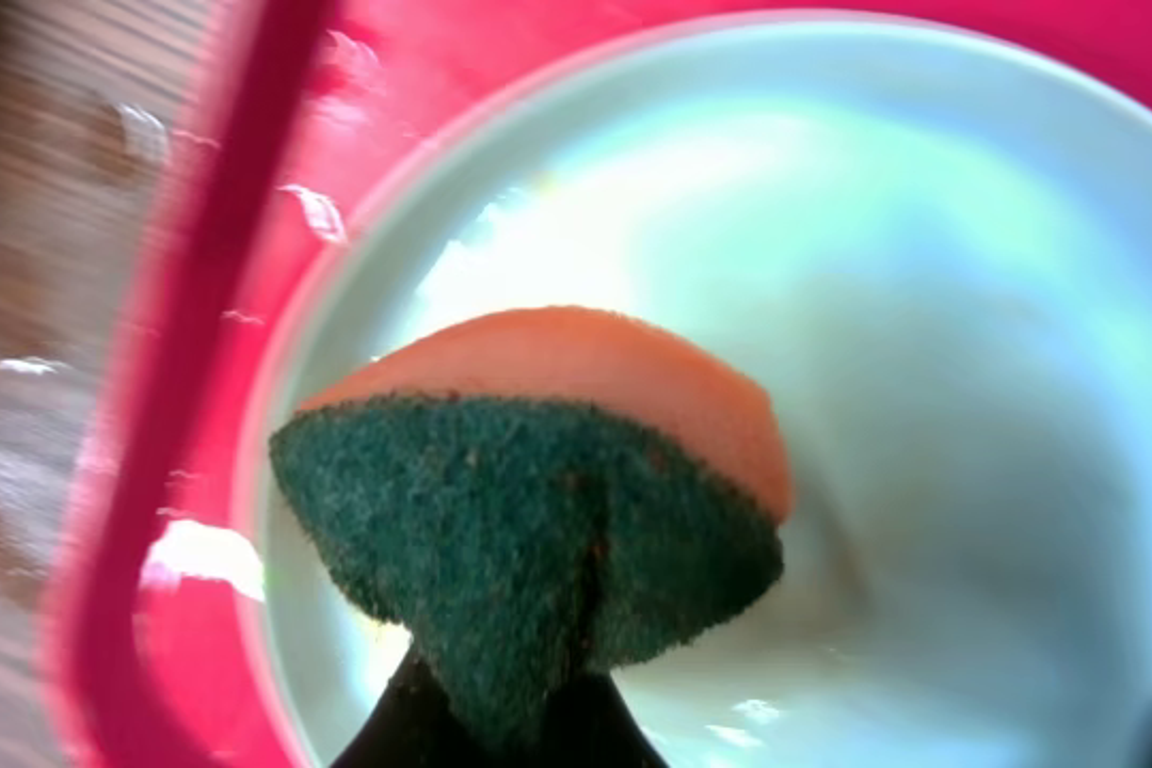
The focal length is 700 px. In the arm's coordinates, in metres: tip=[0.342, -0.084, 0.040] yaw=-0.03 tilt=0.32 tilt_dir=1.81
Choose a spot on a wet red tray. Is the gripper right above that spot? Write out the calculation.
Wet red tray: at (167, 702)
Spot straight below the gripper: (501, 631)
Offset right in the image ≈ -0.084 m
Offset up in the image ≈ -0.053 m
Image right, in the arm's axes = (cos(yaw), sin(yaw)) = (cos(-0.03), sin(-0.03)) = (1.000, -0.030)
Image up, in the arm's axes = (-sin(yaw), cos(yaw)) = (0.030, 1.000)
Move = offset right × image right + offset up × image up = -0.084 × (1.000, -0.030) + (-0.053) × (0.030, 1.000) = (-0.086, -0.050) m
Goal = tip + move = (0.342, -0.084) + (-0.086, -0.050) = (0.256, -0.134) m
Length of the move = √((-0.086)² + (-0.050)²) = 0.099 m
Lined up (within 0.02 m)? 0.099 ≥ 0.02, so no
